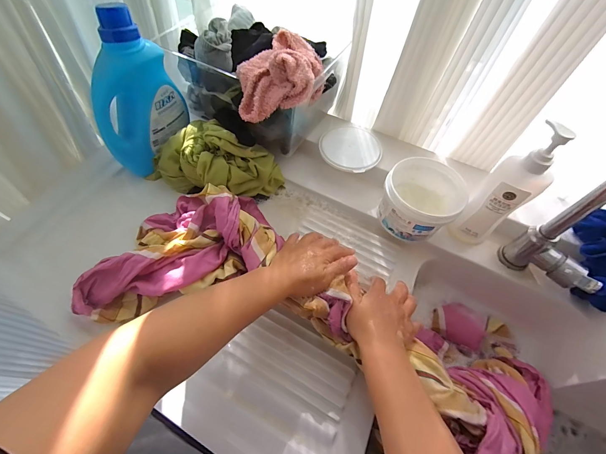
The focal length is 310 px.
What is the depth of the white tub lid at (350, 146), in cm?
64.2
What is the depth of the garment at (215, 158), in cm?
60.3
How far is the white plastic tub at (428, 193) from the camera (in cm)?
55.2
